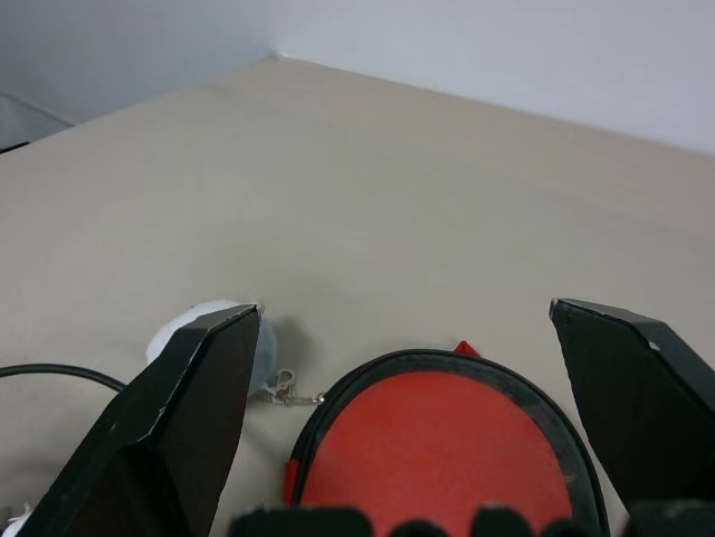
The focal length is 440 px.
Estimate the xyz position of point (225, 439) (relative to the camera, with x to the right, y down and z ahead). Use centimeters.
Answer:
(-2.2, 3.0, 7.8)

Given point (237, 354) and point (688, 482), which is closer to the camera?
point (688, 482)

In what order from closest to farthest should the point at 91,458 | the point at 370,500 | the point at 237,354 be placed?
1. the point at 91,458
2. the point at 237,354
3. the point at 370,500

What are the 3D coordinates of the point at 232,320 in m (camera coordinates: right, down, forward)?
(-0.023, 0.010, 0.087)

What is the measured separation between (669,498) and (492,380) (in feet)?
0.58

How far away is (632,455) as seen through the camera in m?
0.07

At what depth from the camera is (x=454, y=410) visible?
22.9cm

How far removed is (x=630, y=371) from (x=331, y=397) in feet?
0.58

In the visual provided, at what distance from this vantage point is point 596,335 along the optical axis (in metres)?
0.08

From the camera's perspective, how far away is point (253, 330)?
0.323ft

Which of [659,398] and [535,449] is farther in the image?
[535,449]

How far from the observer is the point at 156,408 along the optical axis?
0.198ft

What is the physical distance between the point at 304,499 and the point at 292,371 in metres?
0.08

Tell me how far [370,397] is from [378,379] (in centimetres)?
1.1

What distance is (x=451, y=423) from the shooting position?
224 mm

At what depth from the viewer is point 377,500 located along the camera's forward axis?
0.630 ft

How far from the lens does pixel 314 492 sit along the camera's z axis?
19.6 centimetres

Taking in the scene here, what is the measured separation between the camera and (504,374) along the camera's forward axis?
0.785 feet

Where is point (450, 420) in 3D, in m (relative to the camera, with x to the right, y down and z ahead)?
(0.051, 0.078, 0.226)

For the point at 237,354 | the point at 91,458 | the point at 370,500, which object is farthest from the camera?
the point at 370,500

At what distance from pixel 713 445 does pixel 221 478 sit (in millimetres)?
73

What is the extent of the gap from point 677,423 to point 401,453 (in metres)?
0.17

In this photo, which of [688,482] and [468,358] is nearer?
[688,482]
